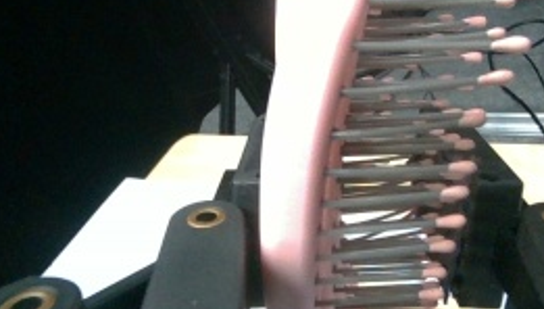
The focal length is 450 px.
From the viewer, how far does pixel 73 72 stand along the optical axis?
119.4 cm

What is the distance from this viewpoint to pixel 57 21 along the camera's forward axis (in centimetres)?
114.5

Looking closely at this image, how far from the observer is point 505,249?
75 mm

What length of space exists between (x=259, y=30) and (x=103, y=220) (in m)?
1.11

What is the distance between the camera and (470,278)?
0.263ft

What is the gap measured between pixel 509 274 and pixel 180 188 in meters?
0.45

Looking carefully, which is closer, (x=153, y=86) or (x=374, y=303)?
(x=374, y=303)

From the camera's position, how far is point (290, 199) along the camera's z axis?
70mm

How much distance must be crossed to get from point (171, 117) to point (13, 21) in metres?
0.51

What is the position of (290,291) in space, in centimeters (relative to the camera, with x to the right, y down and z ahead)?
(0.3, 2.2, 7.4)

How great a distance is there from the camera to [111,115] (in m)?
1.29

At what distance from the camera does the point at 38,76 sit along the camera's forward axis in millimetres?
1128

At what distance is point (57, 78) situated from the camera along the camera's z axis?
1.16m

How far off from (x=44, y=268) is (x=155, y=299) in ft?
4.23

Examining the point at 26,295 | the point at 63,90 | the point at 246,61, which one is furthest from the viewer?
the point at 246,61

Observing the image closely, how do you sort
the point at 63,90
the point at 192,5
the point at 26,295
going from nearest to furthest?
the point at 26,295 < the point at 63,90 < the point at 192,5

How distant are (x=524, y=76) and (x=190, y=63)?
101.3 cm

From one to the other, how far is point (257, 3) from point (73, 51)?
59.3cm

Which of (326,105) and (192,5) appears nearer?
(326,105)

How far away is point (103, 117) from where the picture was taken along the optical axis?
1274 mm

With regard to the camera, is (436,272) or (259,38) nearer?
(436,272)

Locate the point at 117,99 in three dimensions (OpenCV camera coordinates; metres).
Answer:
(-0.427, -0.157, 1.299)

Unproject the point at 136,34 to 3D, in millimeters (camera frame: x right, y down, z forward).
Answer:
(-386, -346, 1317)
